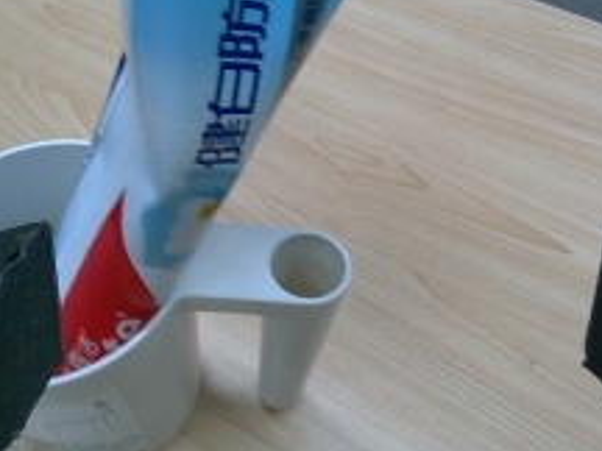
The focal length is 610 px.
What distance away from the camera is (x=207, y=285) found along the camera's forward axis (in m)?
0.150

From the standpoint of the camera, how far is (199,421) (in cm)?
22.8

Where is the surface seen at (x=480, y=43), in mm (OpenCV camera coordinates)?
(110, -112, 373)

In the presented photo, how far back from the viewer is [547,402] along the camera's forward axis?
0.246 metres

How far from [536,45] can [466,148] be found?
106 millimetres

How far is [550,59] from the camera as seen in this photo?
368 mm

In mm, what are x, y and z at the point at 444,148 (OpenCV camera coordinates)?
(74, -40, 319)

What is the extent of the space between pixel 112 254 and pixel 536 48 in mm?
324

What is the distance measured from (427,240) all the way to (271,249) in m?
0.144

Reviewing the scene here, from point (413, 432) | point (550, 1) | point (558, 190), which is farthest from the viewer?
point (550, 1)

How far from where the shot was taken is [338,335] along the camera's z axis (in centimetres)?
25.4

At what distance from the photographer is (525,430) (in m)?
0.239

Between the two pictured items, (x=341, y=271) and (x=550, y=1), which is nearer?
(x=341, y=271)

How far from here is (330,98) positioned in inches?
13.15

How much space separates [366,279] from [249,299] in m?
0.128

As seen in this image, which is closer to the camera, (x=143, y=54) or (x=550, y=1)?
(x=143, y=54)

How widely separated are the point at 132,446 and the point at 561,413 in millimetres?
164

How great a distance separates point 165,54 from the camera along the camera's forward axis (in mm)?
100

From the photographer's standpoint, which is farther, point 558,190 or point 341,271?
point 558,190

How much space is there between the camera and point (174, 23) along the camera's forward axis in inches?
3.84

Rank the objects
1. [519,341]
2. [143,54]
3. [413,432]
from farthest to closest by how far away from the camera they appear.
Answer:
[519,341]
[413,432]
[143,54]

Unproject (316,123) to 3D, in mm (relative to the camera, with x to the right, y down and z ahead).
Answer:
(8, -54, 322)

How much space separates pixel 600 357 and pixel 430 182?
215mm
